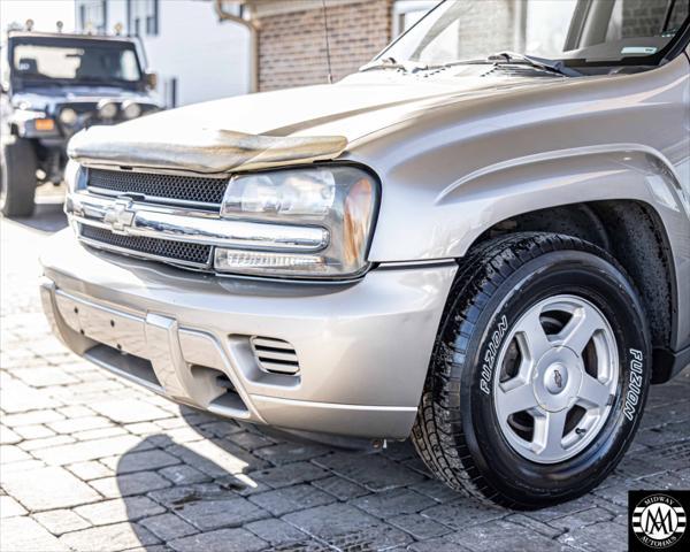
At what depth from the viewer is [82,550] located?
2.92 m

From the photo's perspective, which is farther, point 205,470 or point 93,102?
point 93,102

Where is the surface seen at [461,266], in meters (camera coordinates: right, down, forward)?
(0.34, -0.03, 2.97)

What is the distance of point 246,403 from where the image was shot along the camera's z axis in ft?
9.38

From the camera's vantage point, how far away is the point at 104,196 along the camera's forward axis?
3.51m

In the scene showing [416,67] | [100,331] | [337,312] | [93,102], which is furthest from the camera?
[93,102]

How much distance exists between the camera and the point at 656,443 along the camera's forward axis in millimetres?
3801

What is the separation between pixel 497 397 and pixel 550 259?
0.44 meters

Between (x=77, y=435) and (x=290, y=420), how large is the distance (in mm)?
1450

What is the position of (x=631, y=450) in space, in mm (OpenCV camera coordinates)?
(1054, 640, 3717)

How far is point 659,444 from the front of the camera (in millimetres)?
3791

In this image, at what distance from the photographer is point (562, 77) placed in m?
3.54

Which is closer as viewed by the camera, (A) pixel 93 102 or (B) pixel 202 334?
(B) pixel 202 334

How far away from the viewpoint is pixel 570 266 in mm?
3070

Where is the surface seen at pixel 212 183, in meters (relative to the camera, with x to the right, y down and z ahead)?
(-0.40, -0.28, 3.02)

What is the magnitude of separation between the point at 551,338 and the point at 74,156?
184 centimetres

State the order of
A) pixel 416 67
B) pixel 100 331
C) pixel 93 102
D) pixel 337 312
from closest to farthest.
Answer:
pixel 337 312
pixel 100 331
pixel 416 67
pixel 93 102

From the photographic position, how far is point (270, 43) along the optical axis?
16.7 m

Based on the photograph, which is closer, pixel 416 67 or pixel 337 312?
pixel 337 312

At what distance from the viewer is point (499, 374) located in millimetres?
2984

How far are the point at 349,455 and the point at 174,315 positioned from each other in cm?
110

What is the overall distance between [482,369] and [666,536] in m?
0.74

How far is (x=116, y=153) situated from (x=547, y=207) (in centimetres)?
141
